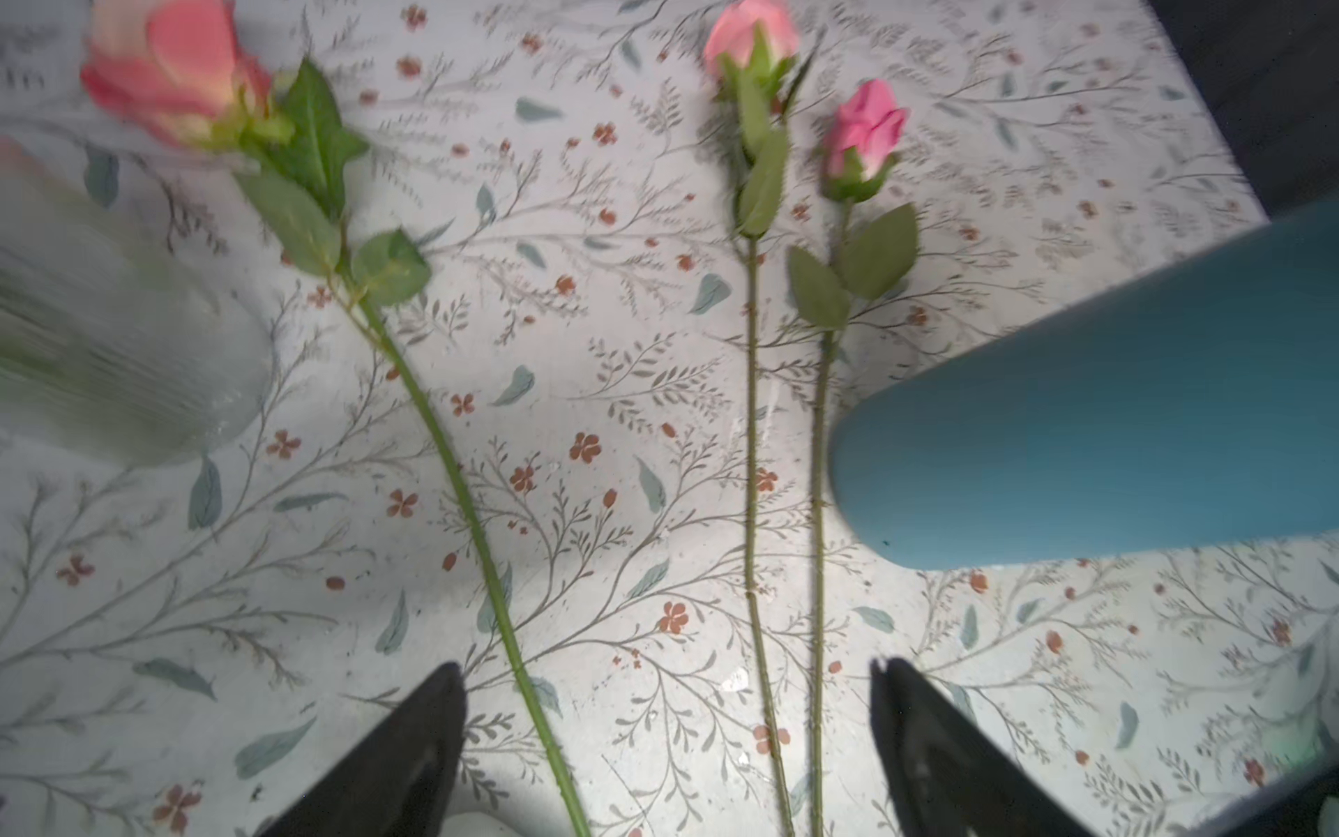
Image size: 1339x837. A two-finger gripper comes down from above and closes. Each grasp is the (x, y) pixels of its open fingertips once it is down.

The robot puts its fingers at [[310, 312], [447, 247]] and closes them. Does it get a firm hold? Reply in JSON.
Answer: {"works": true}

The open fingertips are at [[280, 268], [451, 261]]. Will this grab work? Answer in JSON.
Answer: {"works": false, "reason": "slips"}

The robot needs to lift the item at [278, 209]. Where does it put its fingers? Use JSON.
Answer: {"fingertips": [[294, 308], [437, 225]]}

